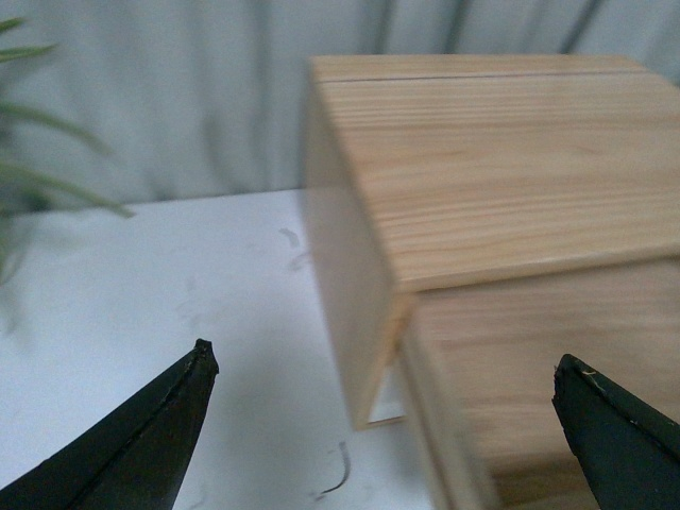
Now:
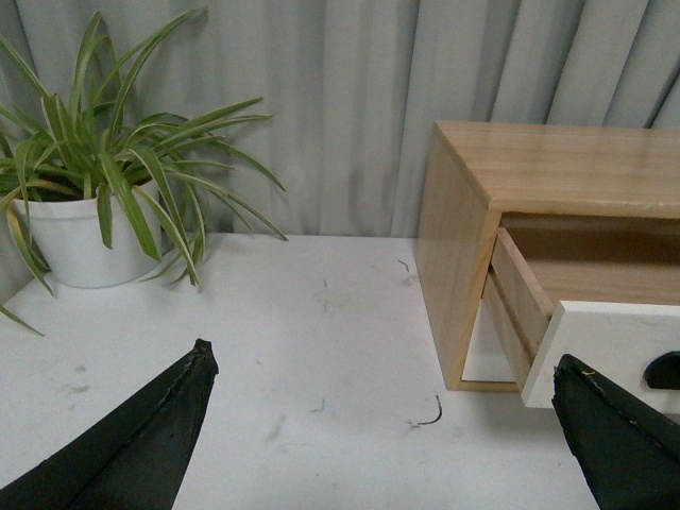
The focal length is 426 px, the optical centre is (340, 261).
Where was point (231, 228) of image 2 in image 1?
[47, 204]
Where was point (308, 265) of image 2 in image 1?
[165, 255]
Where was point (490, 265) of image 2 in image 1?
[397, 342]
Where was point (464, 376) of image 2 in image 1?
[372, 419]
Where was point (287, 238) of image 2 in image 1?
[132, 212]
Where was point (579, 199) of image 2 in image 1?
[520, 259]
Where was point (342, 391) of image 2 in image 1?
[227, 464]
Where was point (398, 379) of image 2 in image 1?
[295, 427]
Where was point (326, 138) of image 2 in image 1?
[155, 78]
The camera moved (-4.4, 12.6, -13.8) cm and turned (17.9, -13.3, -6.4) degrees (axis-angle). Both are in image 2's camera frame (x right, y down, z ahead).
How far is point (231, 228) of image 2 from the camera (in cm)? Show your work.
Match in image 1: (47, 204)
Lens distortion: small
Without the rotation = (47, 204) rotated by (-17.9, 13.3, 6.4) degrees = (175, 314)
Shift in y = 314 - 228 = 86 px
Pixels from centre = 314 - 261 = 53 px
Depth = (focal length · move down - pixels from centre · move ahead) / shift = (426 · 12.6 - 53 · (-13.8)) / 86 = (5367.6 - (-731.4)) / 86 = 6099 / 86 = 70.9 cm
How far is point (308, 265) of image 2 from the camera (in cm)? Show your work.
Match in image 1: (165, 255)
Lens distortion: small
Without the rotation = (165, 255) rotated by (-17.9, 13.3, 6.4) degrees = (263, 374)
Shift in y = 374 - 265 = 109 px
Pixels from centre = 374 - 261 = 113 px
Depth = (focal length · move down - pixels from centre · move ahead) / shift = (426 · 12.6 - 113 · (-13.8)) / 109 = (5367.6 - (-1559.4)) / 109 = 6927 / 109 = 63.6 cm
